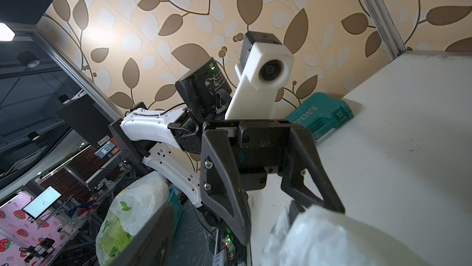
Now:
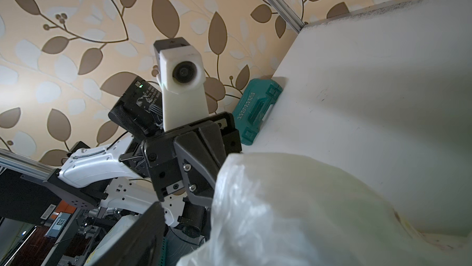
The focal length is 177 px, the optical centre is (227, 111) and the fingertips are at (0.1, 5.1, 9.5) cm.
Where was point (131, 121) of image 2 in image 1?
[195, 97]
